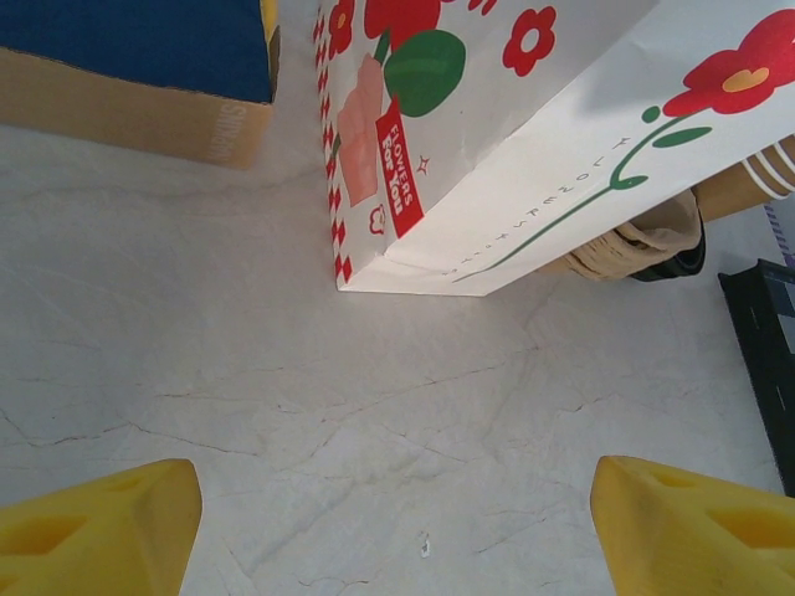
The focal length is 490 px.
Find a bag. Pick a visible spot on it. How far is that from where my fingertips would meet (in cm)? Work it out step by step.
Where the fingertips would meet: at (394, 484), depth ≈ 9.3 cm
Bag: at (522, 124), depth ≈ 16.1 cm
Forward = object depth − fingertip depth = 16.1 − 9.3 = 6.8 cm
Right of the fingertips ≈ 4.3 cm
Down from the fingertips ≈ -9.3 cm
Total distance = √(forward² + right² + down²) = √(6.8² + 4.3² + (-9.3)²) = 12.3 cm
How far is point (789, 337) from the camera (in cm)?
46.8
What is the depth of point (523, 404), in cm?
33.0
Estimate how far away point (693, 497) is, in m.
0.07
